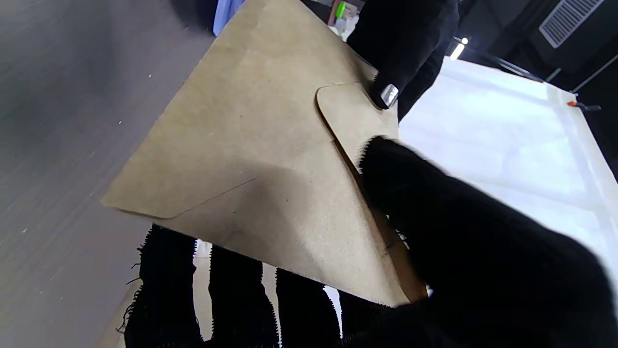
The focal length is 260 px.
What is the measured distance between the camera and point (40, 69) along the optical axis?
188 mm

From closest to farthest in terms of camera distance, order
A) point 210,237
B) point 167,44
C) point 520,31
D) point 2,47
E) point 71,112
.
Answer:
point 210,237 → point 2,47 → point 71,112 → point 167,44 → point 520,31

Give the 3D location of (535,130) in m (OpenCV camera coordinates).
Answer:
(0.773, -0.144, 0.874)

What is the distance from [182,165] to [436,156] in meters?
0.77

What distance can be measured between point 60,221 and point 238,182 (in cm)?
26.7

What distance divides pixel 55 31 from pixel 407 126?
0.78 meters

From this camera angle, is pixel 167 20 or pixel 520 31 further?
pixel 520 31

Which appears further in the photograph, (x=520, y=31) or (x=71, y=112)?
(x=520, y=31)

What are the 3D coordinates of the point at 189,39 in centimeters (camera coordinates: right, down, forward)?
(-15.7, -18.3, 35.9)

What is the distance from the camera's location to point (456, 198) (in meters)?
0.07

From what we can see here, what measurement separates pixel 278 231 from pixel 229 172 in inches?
1.05

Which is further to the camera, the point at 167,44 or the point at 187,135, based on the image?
the point at 167,44

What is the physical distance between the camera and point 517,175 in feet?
2.41

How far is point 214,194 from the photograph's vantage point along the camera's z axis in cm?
8.6

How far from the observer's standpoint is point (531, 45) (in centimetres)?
278.1

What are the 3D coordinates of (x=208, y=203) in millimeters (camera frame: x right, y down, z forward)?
(-31, 9, 85)

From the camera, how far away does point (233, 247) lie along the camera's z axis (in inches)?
3.28

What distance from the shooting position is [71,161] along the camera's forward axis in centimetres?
23.9

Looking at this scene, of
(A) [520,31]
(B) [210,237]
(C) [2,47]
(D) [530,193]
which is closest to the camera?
(B) [210,237]

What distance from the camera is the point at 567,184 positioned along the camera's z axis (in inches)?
29.20

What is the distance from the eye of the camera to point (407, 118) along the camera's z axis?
811 millimetres

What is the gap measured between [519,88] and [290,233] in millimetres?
1307
